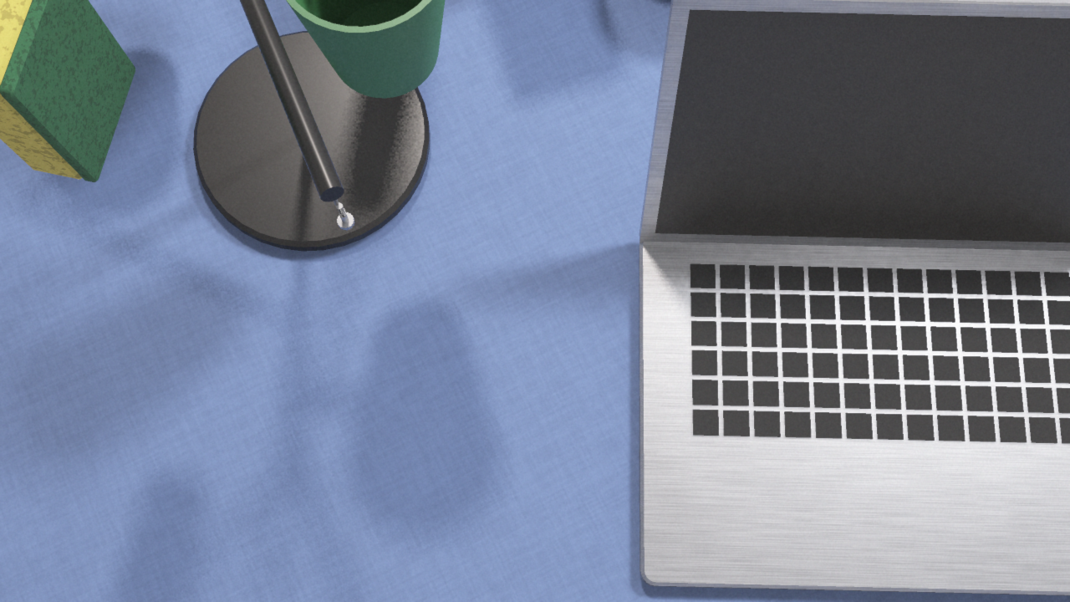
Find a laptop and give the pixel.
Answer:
(858, 298)

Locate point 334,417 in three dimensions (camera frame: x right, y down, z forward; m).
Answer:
(-0.126, 0.073, 0.733)

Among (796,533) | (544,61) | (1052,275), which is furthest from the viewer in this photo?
(544,61)

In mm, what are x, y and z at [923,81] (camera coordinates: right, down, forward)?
(212, -120, 636)

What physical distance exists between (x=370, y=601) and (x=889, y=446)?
1.085ft

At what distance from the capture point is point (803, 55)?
622 mm

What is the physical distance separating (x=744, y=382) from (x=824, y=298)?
7.7 cm

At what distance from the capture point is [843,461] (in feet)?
2.346

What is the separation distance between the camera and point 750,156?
0.687 m

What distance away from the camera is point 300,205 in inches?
29.83

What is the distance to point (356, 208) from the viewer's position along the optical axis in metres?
0.757

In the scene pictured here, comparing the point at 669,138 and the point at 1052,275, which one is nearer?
the point at 669,138

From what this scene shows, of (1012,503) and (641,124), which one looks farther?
(641,124)

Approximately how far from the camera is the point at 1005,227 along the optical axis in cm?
73.6

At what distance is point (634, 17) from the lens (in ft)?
2.668

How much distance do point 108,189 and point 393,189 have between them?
192 mm

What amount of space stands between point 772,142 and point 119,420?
1.431 ft

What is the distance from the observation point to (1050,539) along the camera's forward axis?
0.703m
